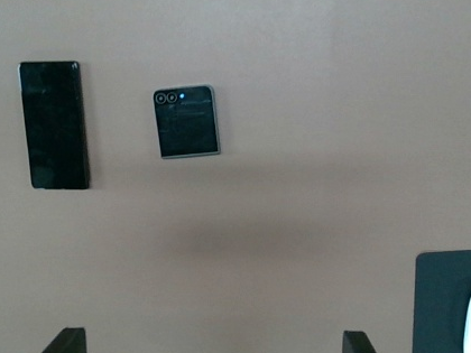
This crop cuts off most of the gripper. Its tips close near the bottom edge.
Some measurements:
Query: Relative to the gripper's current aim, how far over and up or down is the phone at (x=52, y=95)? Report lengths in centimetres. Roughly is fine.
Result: Left 22 cm, then up 13 cm.
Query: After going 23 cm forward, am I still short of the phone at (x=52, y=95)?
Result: Yes.
